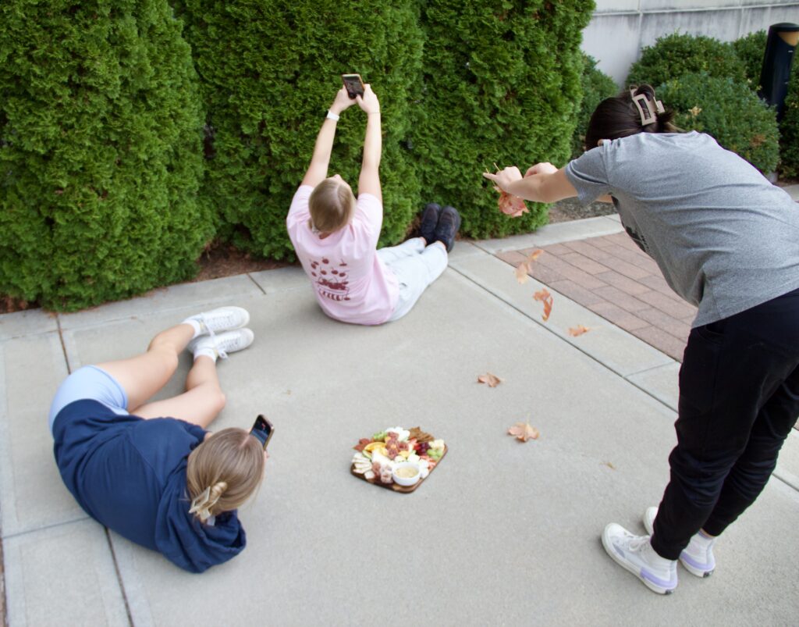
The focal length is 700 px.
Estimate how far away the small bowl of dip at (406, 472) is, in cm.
296.9
